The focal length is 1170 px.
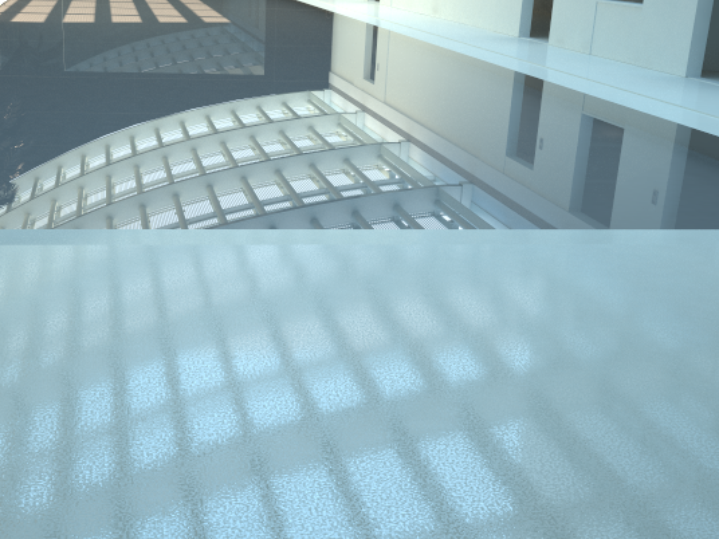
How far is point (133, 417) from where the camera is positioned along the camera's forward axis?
417cm

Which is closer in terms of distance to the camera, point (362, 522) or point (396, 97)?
point (362, 522)

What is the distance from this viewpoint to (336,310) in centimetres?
562

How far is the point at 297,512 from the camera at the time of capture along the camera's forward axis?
11.5 ft

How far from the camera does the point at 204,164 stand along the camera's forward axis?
31.4 feet

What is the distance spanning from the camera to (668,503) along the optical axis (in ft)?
12.3

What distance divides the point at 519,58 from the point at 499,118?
7.34 meters

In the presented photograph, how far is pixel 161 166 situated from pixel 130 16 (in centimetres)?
1926

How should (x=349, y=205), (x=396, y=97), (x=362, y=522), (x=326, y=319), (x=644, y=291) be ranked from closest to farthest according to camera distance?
(x=362, y=522) < (x=326, y=319) < (x=644, y=291) < (x=349, y=205) < (x=396, y=97)

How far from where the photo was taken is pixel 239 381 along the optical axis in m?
4.60

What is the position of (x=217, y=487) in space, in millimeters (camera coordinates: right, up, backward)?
(-448, -688, -3643)

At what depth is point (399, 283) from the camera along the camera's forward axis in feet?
20.2

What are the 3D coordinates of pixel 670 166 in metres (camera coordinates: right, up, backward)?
(2.62, 0.83, -10.43)

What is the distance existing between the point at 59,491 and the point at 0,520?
0.84 ft

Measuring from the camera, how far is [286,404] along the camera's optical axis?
4388 mm

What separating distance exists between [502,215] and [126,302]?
11.0 ft

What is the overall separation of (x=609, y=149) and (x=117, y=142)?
4.47 metres

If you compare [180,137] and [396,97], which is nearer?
[180,137]

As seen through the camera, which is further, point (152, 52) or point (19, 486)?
point (152, 52)

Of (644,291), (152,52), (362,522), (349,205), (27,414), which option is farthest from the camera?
(152,52)

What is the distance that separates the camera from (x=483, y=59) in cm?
2007

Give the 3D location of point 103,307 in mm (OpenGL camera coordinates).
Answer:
(-1200, -177, -5469)

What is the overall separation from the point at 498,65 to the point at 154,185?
11.5 meters
